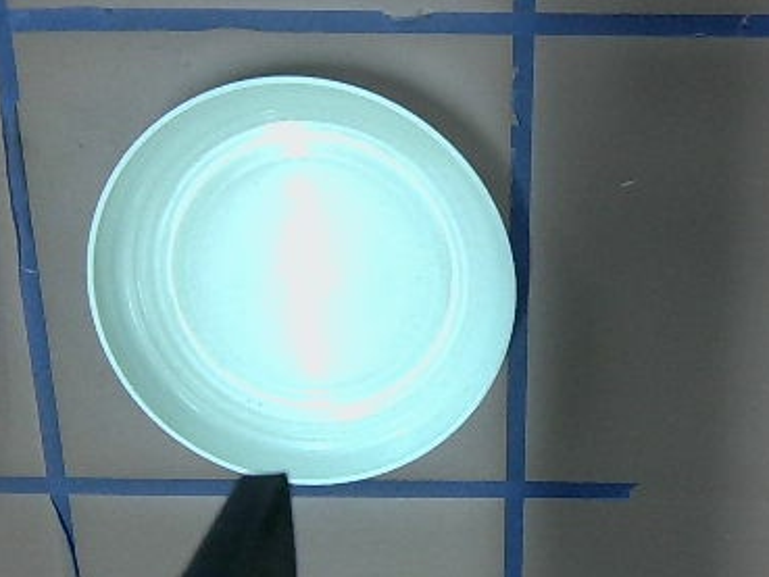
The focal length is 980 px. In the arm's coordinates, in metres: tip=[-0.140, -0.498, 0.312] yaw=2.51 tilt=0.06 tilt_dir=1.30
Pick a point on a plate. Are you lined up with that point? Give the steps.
Plate: at (303, 269)
Where the gripper would land: (538, 174)
Offset right in the image: about -0.113 m
Offset up in the image: about -0.043 m
Image right, in the arm's axes = (cos(yaw), sin(yaw)) = (cos(2.51), sin(2.51)) = (-0.807, 0.590)
Image up, in the arm's axes = (-sin(yaw), cos(yaw)) = (-0.590, -0.807)
Move = offset right * image right + offset up * image up = -0.113 * (-0.807, 0.590) + (-0.043) * (-0.590, -0.807) = (0.117, -0.032) m
New position = tip + move = (-0.140, -0.498) + (0.117, -0.032) = (-0.023, -0.530) m
Distance to move = sqrt(0.117^2 + (-0.032)^2) = 0.121 m
Lined up (within 0.02 m)? 0.121 >= 0.02, so no
